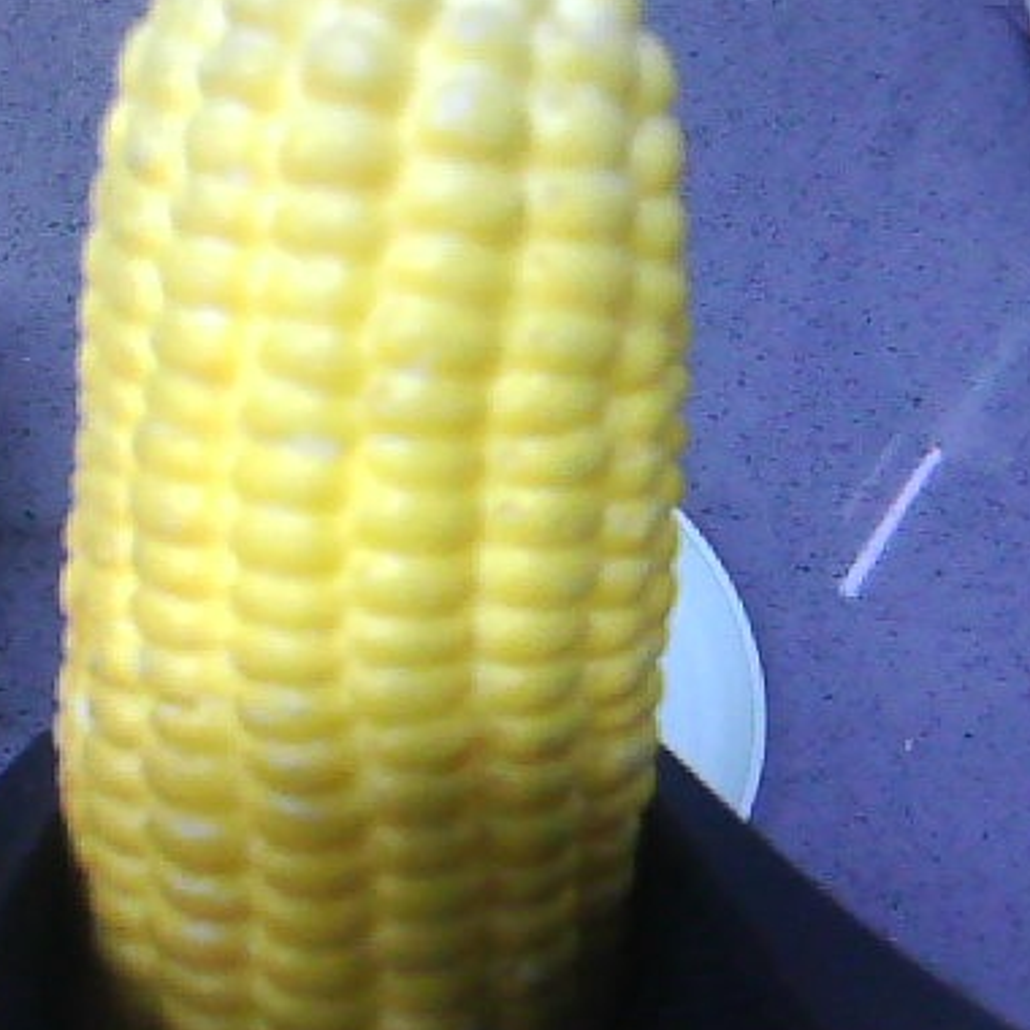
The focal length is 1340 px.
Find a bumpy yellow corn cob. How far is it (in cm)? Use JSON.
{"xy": [383, 372], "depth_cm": 8.3}
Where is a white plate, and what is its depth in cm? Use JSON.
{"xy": [714, 676], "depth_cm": 40.8}
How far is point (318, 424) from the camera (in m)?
0.084
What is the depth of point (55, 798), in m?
0.101
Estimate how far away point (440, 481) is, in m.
0.084
